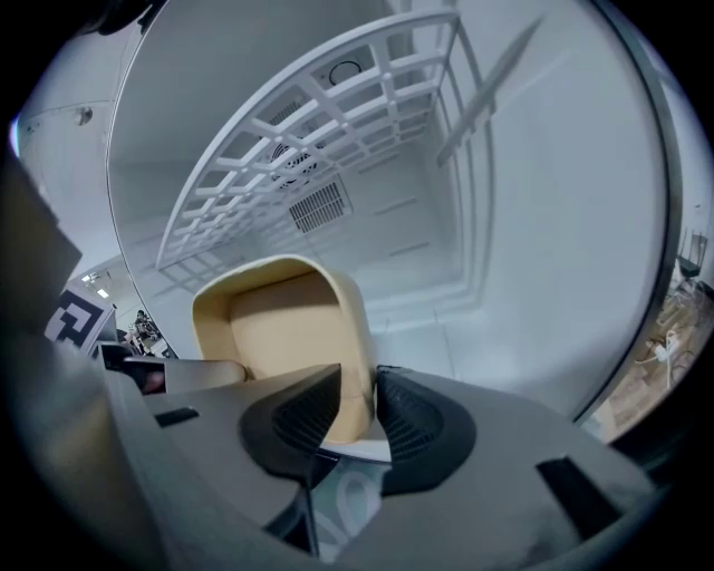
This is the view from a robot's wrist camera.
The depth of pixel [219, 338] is 13.6 cm.
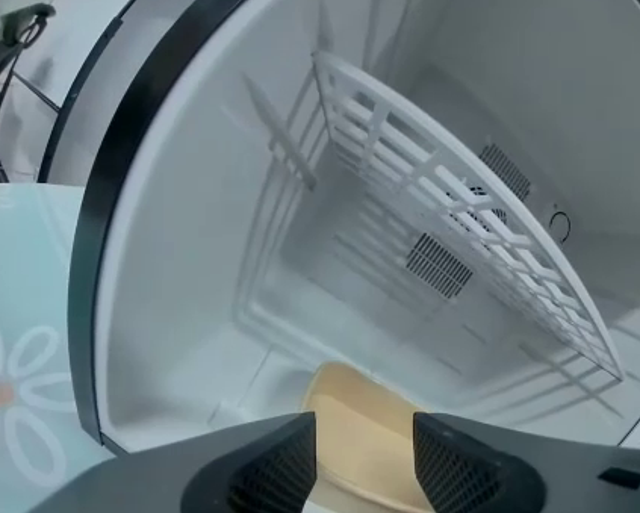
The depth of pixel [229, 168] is 10.1 cm.
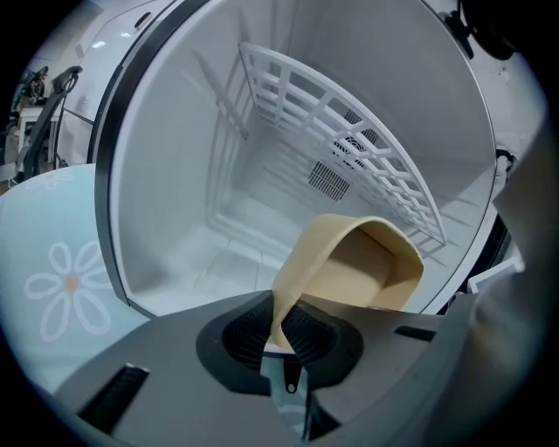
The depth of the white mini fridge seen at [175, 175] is 8.6 cm.
